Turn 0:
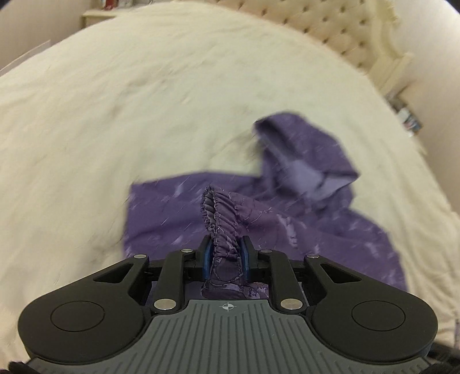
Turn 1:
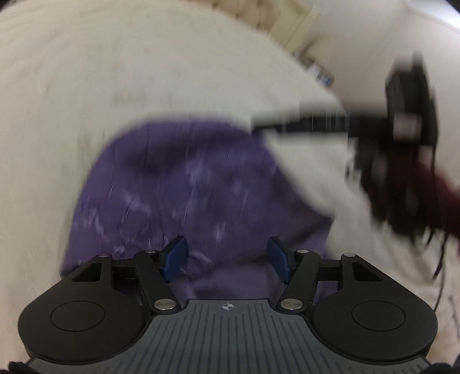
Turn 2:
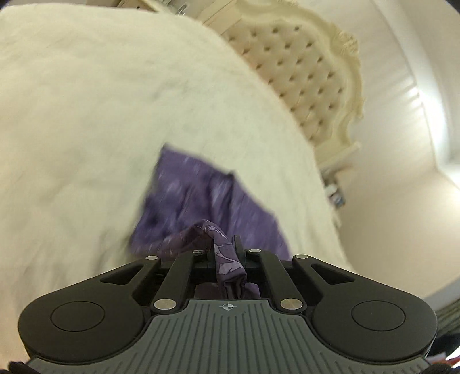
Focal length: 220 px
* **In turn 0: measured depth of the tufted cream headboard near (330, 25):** 933 mm.
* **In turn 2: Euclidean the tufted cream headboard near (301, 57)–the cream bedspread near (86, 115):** 1595 mm.
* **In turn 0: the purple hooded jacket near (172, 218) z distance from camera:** 239 mm.
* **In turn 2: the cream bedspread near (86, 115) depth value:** 273 mm.
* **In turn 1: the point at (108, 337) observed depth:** 45 mm.
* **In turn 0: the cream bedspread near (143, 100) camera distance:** 332 mm.
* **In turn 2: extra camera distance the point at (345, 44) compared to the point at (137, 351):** 1109 mm.
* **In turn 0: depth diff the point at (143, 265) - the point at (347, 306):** 27 mm.
